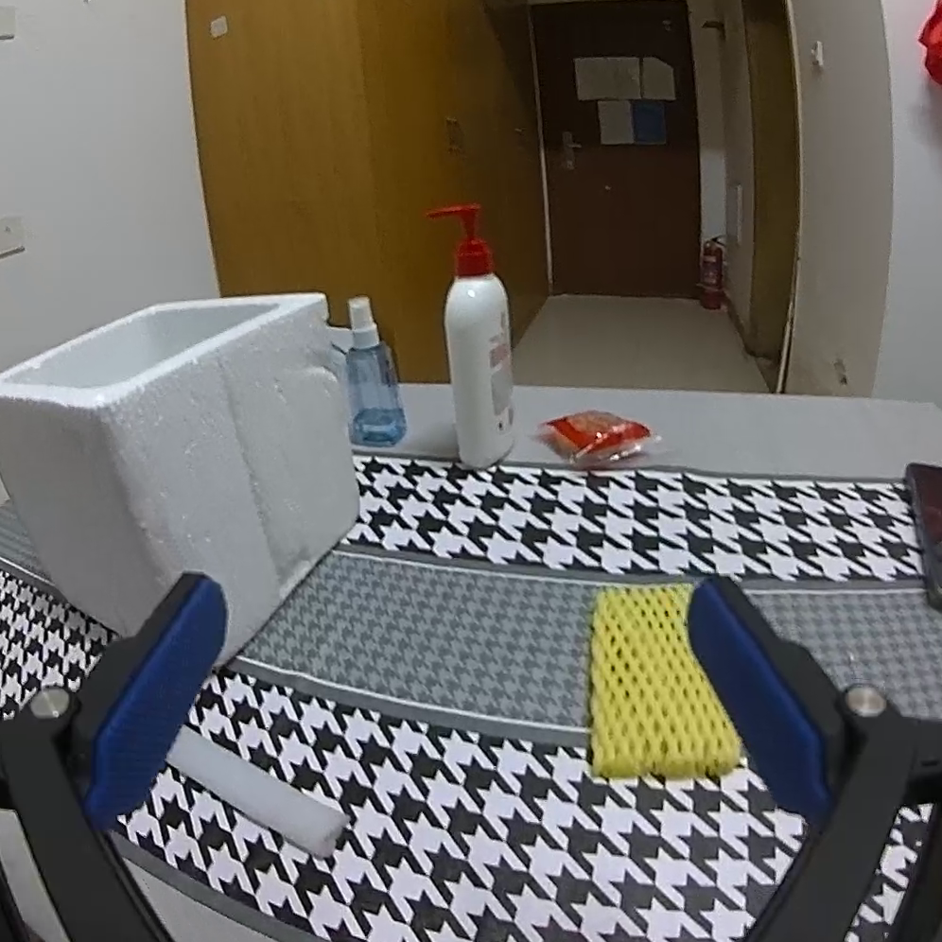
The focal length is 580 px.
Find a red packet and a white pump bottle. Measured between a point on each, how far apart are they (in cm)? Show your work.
Red packet: pixel (596, 436), depth ≈ 43.9 cm
White pump bottle: pixel (481, 367), depth ≈ 42.0 cm
Difference across the image ≈ 10.3 cm
Depth difference = 43.9 − 42.0 = 1.9 cm
Distance = √(difference across the image² + depth difference²) = √(10.3² + 1.9²) = 10.5 cm
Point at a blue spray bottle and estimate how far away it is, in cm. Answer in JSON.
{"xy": [374, 386], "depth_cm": 49.5}
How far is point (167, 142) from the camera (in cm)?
139.1
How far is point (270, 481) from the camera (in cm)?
30.8
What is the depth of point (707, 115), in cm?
310.1
